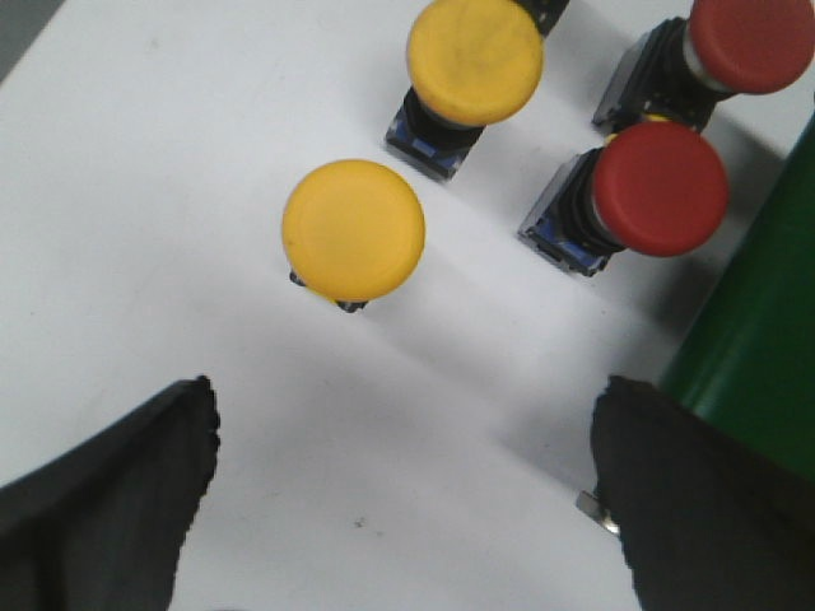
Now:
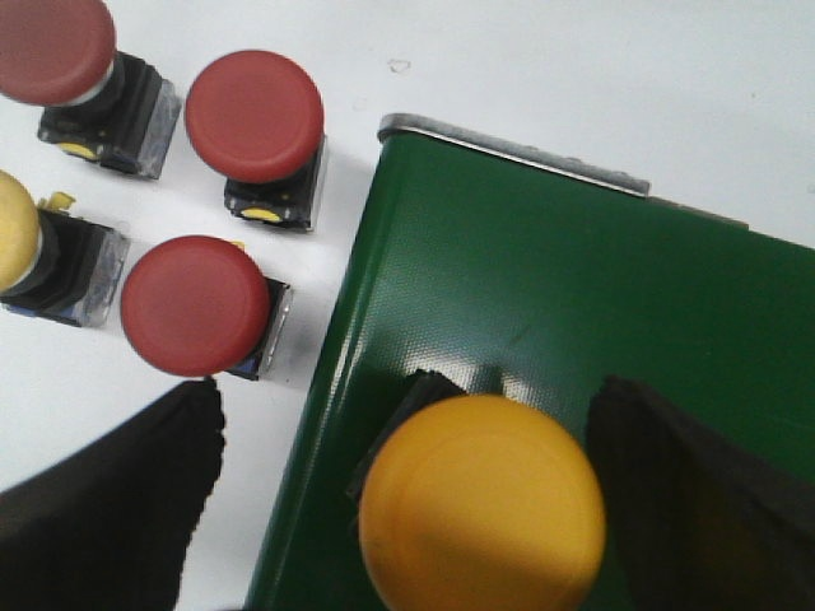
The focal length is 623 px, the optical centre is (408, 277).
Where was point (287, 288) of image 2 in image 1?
hidden
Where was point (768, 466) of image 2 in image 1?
on the gripper
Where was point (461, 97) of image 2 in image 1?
out of view
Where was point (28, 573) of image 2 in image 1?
on the gripper
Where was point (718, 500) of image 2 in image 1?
on the gripper
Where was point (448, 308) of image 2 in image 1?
out of view
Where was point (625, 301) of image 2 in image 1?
out of view
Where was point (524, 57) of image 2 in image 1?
out of view
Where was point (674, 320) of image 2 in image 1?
out of view
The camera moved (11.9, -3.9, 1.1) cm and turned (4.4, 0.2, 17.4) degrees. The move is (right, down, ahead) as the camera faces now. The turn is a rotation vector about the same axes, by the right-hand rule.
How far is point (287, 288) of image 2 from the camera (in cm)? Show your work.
In image 1: hidden, so can't triangulate
Depth by eye ≈ 21.2 cm
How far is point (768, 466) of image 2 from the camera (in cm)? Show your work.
In image 1: it moves with the camera, so can't triangulate
Depth by eye ≈ 8.0 cm
